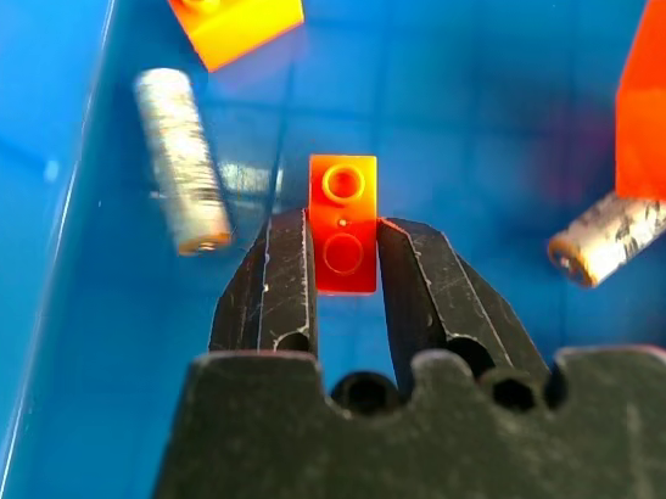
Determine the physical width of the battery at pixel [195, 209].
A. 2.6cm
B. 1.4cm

B. 1.4cm

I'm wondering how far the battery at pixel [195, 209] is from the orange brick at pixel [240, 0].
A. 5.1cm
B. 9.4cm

A. 5.1cm

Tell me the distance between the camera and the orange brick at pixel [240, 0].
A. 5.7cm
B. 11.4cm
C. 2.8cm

B. 11.4cm

